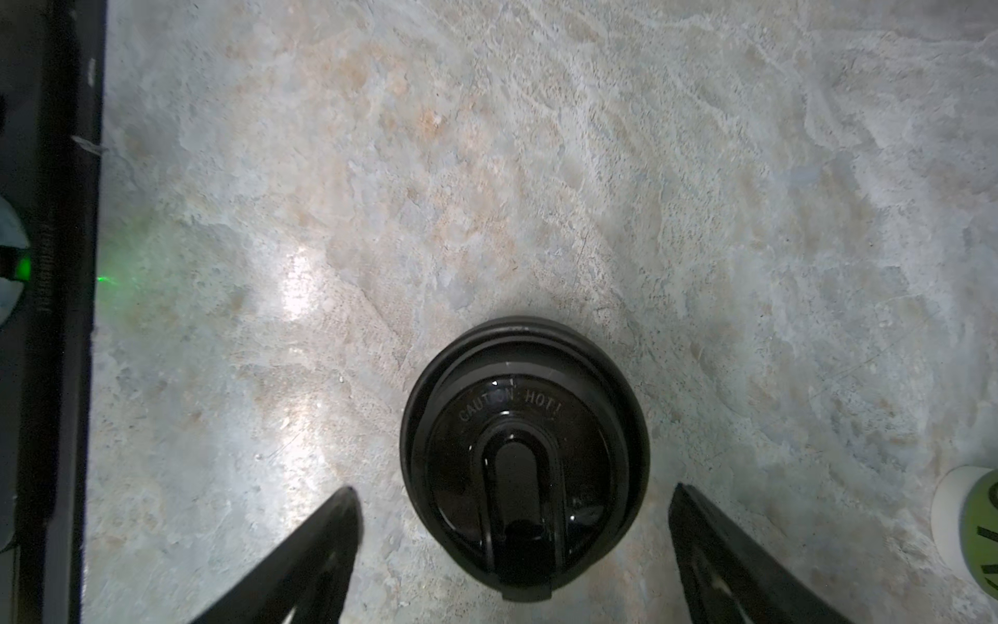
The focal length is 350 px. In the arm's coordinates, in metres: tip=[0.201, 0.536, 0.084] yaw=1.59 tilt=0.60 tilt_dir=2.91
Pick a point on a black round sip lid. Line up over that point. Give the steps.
Black round sip lid: pixel (524, 459)
Going straight down, the gripper lands at: (497, 476)
Gap right in the picture ~ 0.009 m
Gap up in the picture ~ 0.005 m
Picture right, in the arm's axes = (cos(yaw), sin(yaw)) = (cos(1.59), sin(1.59)) = (-0.019, 1.000)
Picture up, in the arm's axes = (-sin(yaw), cos(yaw)) = (-1.000, -0.019)
Move = gap right * picture right + gap up * picture up = 0.009 * (-0.019, 1.000) + 0.005 * (-1.000, -0.019) = (-0.005, 0.009) m
Target = tip + move = (0.201, 0.536) + (-0.005, 0.009) = (0.196, 0.545) m
Distance to move = sqrt((-0.005)**2 + 0.009**2) = 0.010 m
Already lined up (within 0.02 m)? 0.010 < 0.02, so yes
